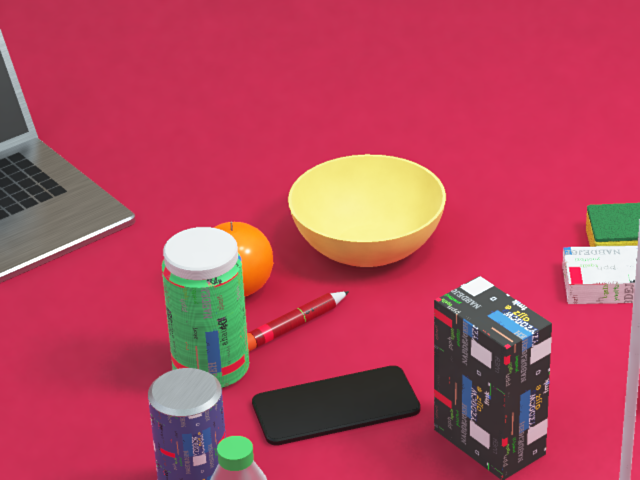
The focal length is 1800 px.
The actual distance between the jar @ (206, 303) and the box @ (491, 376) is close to 1 ft.
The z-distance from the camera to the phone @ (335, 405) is 6 ft.
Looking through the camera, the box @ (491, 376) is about 5 ft away.
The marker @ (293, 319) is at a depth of 6 ft.
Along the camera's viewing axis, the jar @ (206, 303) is 6 ft out.
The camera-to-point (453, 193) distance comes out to 7 ft.
